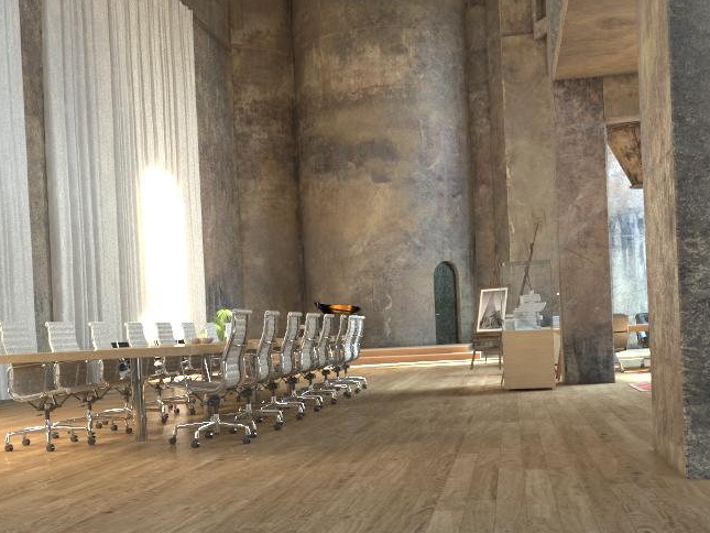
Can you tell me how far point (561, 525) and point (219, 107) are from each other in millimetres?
23371

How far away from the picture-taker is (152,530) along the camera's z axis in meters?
4.02

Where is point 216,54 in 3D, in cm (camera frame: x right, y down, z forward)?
(-370, -560, 2617)

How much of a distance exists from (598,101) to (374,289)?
14330 millimetres

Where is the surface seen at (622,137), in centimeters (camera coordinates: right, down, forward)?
(567, -271, 2123)

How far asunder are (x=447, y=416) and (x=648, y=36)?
413 cm

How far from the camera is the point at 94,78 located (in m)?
17.7

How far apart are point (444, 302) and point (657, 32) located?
71.5ft

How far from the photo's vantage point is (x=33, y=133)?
1550 cm

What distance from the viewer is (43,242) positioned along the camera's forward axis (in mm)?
15509

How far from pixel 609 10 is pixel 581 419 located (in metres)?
4.31

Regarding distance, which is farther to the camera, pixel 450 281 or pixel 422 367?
pixel 450 281

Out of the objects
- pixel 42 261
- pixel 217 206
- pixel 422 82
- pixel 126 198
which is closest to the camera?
pixel 42 261

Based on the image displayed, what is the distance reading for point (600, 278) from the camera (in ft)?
40.7

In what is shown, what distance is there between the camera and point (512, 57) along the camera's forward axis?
1972cm

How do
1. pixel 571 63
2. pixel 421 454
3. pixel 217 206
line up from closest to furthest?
1. pixel 421 454
2. pixel 571 63
3. pixel 217 206

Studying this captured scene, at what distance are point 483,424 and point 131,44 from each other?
557 inches

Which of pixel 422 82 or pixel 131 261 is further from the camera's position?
pixel 422 82

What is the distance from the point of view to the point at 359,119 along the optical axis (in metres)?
26.8

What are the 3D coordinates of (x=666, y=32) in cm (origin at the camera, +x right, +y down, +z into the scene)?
(153, -115, 500)

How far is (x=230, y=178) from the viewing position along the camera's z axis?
26.7m

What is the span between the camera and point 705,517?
12.7ft

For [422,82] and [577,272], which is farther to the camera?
[422,82]
